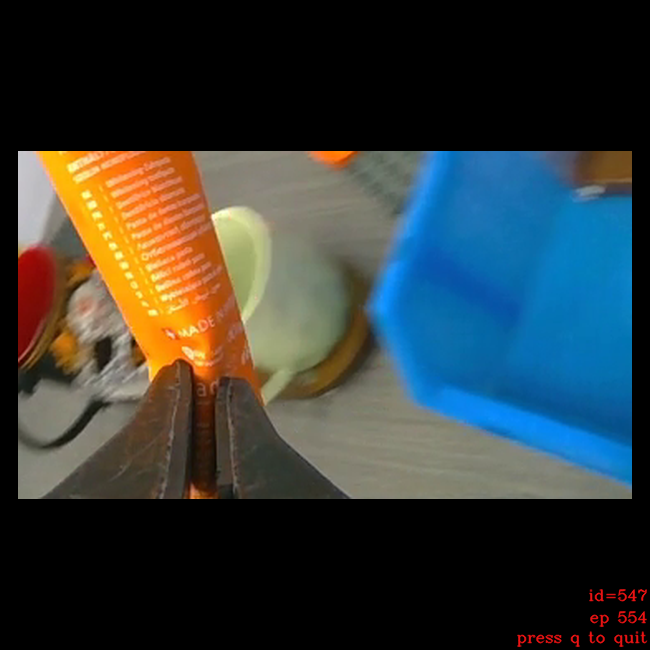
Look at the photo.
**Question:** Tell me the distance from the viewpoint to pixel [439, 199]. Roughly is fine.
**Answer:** approx. 34 cm

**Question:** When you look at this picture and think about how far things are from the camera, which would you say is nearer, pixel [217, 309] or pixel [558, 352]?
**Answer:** pixel [217, 309]

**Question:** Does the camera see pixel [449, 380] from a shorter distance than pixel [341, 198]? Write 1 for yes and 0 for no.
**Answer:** 1

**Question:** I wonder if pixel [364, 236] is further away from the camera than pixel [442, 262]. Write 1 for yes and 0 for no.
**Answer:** 1

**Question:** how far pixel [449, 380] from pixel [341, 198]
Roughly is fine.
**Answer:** approx. 22 cm

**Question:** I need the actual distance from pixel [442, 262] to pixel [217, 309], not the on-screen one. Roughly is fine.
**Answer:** approx. 22 cm

